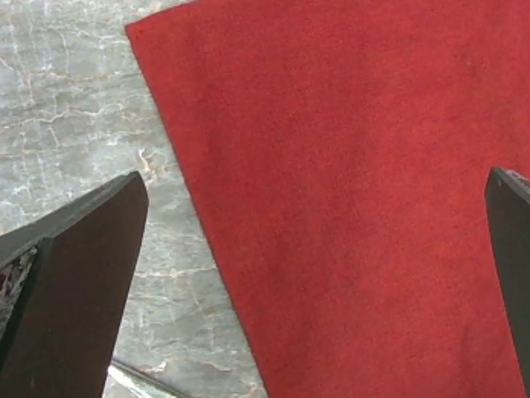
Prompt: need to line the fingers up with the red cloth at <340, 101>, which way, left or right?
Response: Right.

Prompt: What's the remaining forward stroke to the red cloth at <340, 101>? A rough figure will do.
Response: Around 20 centimeters.

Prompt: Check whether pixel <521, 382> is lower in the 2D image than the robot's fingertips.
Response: Yes.

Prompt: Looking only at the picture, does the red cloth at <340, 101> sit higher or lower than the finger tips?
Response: Higher.

